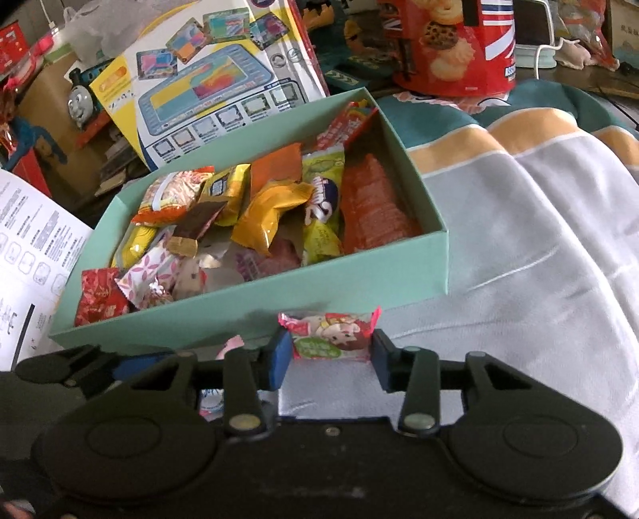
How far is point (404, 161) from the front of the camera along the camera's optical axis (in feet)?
0.638

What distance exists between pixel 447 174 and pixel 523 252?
0.339ft

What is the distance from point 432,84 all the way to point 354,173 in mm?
194

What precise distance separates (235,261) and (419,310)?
0.502ft

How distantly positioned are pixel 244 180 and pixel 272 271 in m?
0.143

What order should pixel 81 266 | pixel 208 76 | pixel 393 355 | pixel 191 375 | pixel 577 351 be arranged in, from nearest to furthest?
1. pixel 191 375
2. pixel 393 355
3. pixel 577 351
4. pixel 81 266
5. pixel 208 76

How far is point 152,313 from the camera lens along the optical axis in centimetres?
16.6

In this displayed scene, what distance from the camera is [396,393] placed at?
15.1cm

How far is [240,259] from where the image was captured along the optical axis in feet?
0.786

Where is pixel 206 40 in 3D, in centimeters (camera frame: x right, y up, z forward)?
(-15.1, 26.9, 25.9)

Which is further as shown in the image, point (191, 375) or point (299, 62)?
point (299, 62)

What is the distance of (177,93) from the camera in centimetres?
31.1

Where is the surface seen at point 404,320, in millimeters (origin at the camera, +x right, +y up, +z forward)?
(45, -35, 176)

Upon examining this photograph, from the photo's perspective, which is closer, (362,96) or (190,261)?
(190,261)

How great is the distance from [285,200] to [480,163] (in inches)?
6.89

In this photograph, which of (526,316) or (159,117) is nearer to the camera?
(526,316)

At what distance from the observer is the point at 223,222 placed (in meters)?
0.271

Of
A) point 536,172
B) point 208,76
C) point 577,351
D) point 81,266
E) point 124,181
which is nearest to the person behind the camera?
point 577,351

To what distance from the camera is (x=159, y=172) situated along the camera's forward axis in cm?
33.7

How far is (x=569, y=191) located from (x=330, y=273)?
22.0cm

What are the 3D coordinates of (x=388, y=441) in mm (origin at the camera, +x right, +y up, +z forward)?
(11, -35, 50)

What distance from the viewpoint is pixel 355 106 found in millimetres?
275

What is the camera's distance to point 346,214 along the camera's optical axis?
229 mm
